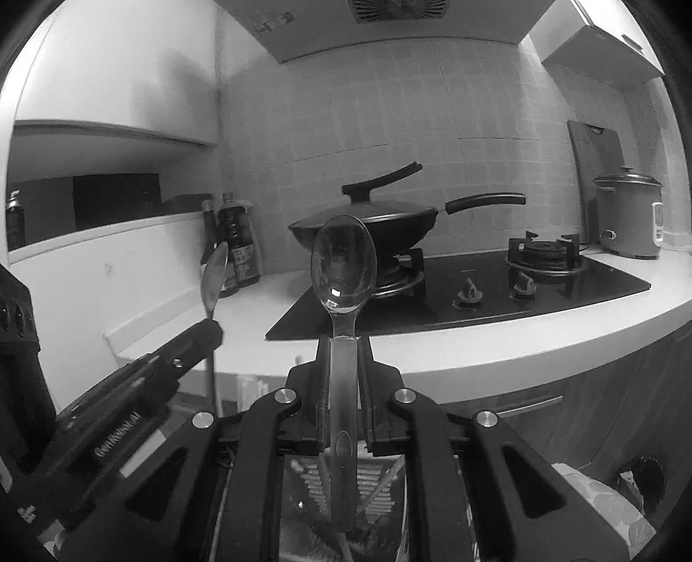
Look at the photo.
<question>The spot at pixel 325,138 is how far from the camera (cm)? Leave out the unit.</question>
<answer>76</answer>
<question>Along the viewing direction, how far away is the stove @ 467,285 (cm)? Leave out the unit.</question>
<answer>38</answer>
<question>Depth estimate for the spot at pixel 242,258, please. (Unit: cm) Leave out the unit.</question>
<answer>74</answer>
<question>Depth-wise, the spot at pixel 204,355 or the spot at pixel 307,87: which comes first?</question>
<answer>spot at pixel 204,355</answer>
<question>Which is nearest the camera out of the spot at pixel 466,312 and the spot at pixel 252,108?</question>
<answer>spot at pixel 466,312</answer>
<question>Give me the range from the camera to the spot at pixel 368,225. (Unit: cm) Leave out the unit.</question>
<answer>42</answer>
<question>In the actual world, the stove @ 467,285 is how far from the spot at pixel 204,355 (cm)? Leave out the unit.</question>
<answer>36</answer>
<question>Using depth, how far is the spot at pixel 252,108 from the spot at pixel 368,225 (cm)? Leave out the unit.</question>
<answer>73</answer>
